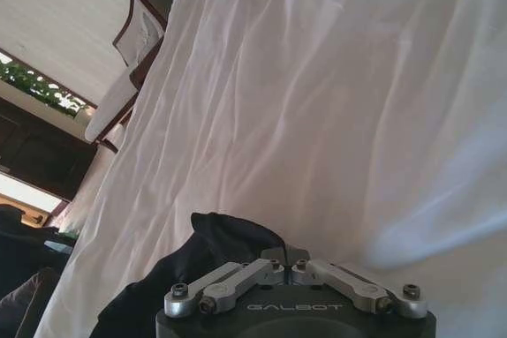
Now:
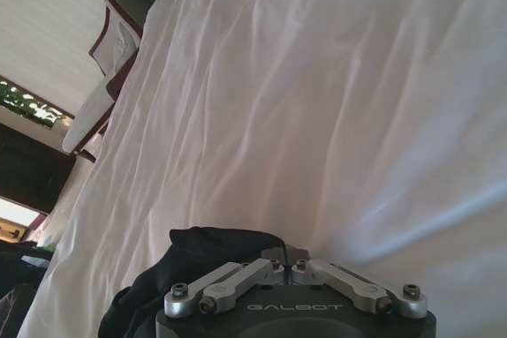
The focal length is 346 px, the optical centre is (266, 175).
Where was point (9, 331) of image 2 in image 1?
[33, 313]
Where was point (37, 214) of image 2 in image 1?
[59, 201]
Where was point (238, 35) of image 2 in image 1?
[270, 19]
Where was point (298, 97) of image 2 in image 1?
[338, 81]
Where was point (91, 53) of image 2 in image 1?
[114, 43]
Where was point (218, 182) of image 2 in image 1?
[251, 169]
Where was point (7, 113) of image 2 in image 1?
[33, 102]
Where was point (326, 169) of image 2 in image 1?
[373, 156]
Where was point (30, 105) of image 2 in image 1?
[55, 94]
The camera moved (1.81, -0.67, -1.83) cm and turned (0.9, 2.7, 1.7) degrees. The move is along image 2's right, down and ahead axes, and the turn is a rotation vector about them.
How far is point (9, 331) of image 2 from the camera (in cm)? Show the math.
Match in image 1: (33, 313)
Lens distortion: small
With the camera's turn undone = (33, 313) rotated by (-0.9, -2.7, -1.7) degrees = (11, 332)
Parallax in x = 11 - 9 = 2 px, too small to triangulate
Estimated depth ≈ 58.8 cm
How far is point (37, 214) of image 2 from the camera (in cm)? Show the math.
Match in image 1: (59, 201)
Lens distortion: small
With the camera's turn undone = (59, 201) rotated by (-0.9, -2.7, -1.7) degrees = (37, 214)
Parallax in x = 37 - 37 = 0 px, too small to triangulate
Estimated depth ≈ 403.3 cm
